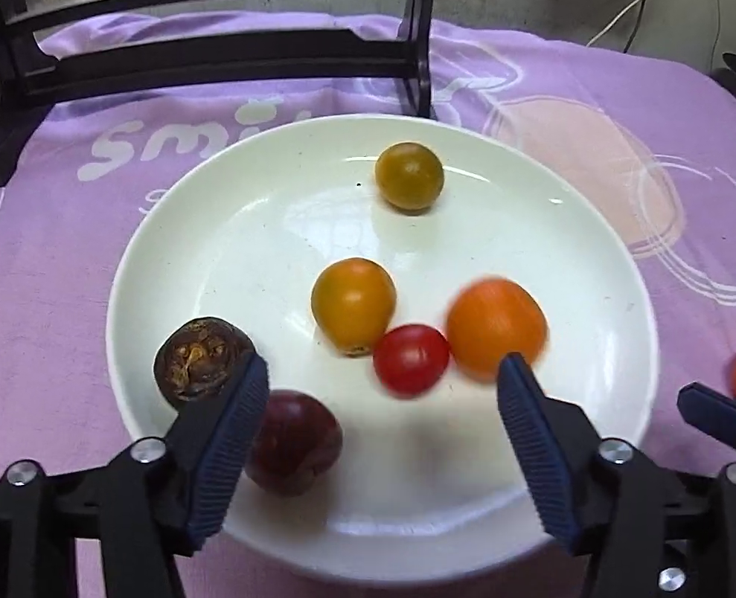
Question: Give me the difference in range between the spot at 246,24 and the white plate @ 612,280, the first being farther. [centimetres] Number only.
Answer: 17.7

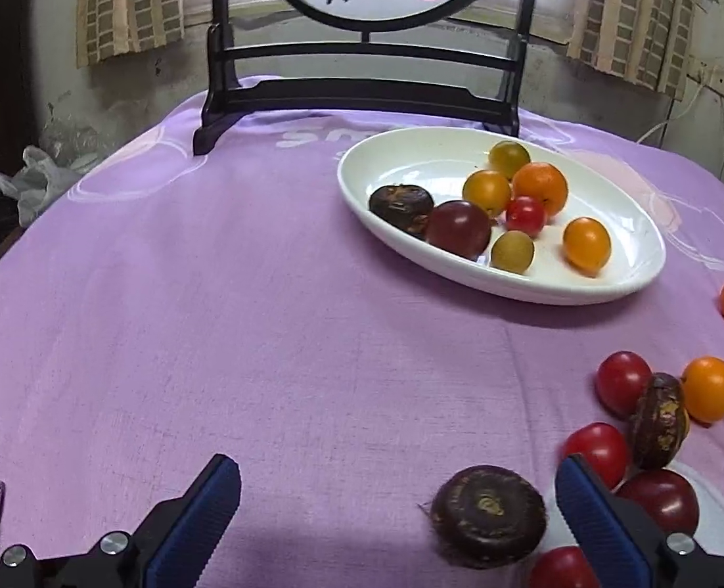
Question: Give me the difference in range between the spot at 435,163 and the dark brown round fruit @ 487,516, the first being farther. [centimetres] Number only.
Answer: 24.3

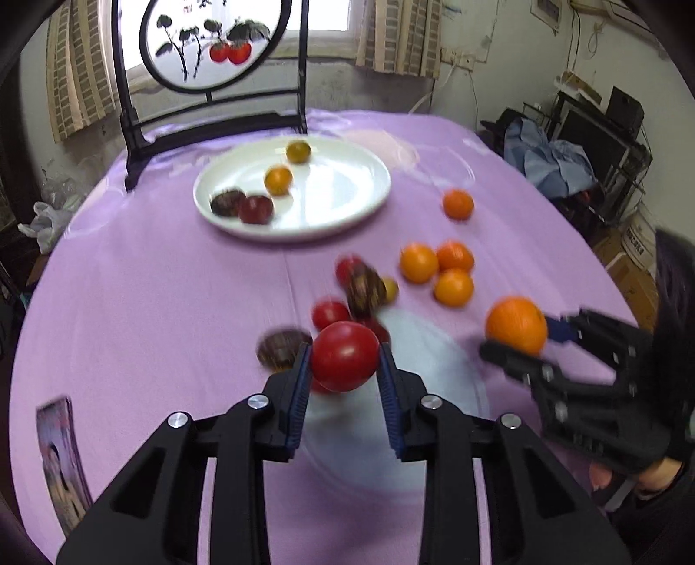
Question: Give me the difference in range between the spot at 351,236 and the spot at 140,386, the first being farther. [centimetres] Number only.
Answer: 12.7

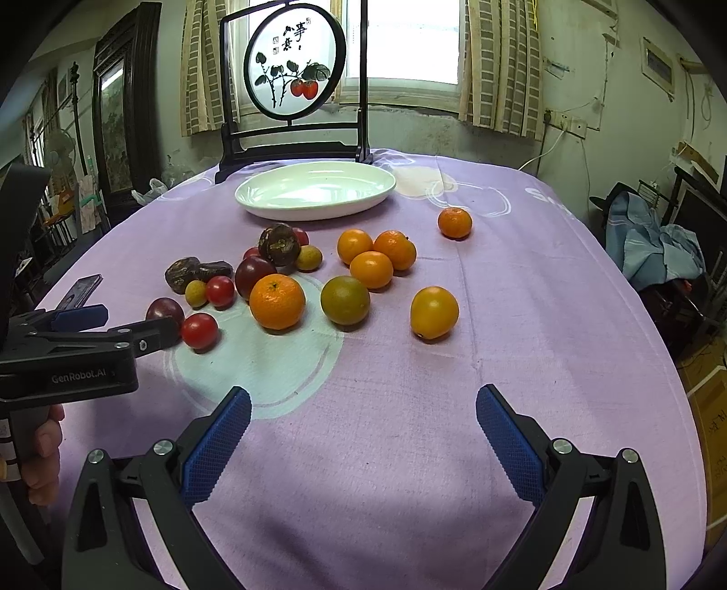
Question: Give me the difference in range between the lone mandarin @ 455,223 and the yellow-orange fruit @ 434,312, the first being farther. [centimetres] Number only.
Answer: 12.1

